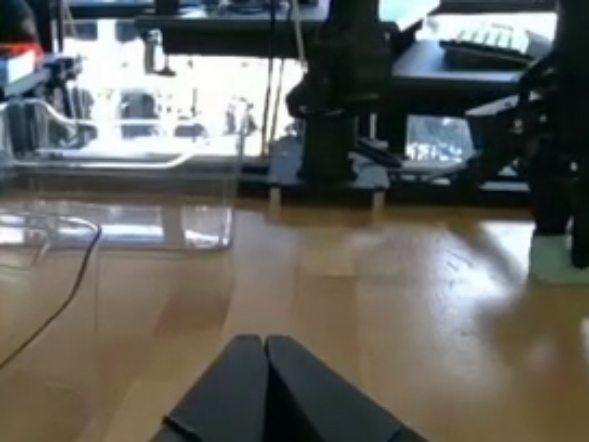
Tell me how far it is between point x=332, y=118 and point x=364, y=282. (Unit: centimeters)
22.6 centimeters.
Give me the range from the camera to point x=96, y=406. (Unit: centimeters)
40.6 centimeters.
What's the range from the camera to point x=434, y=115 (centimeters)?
117.2 centimeters.
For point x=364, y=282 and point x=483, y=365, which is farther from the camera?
Point x=364, y=282.
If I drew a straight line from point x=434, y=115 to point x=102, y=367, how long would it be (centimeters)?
84.5 centimeters.
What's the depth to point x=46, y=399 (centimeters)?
41.0 centimeters.
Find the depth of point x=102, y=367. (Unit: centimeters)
44.8 centimeters.
